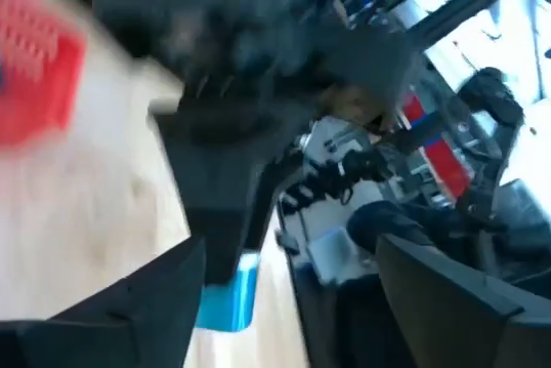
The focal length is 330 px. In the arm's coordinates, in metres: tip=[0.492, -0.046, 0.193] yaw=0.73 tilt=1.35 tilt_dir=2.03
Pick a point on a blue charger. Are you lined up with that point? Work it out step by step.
Blue charger: at (228, 293)
Where the gripper would land if it went straight down: below the image
Error right in the image ≈ 0.018 m
Error up in the image ≈ 0.009 m
Image right, in the arm's axes = (cos(yaw), sin(yaw)) = (cos(0.73), sin(0.73)) = (0.745, 0.667)
Image up, in the arm's axes = (-sin(yaw), cos(yaw)) = (-0.667, 0.745)
Move = error right × image right + error up × image up = 0.018 × (0.745, 0.667) + 0.009 × (-0.667, 0.745) = (0.007, 0.019) m
Goal = tip + move = (0.492, -0.046) + (0.007, 0.019) = (0.499, -0.027) m
Length of the move = √(0.007² + 0.019²) = 0.02025 m
Lined up (within 0.02 m)? 0.02025 ≥ 0.02, so no
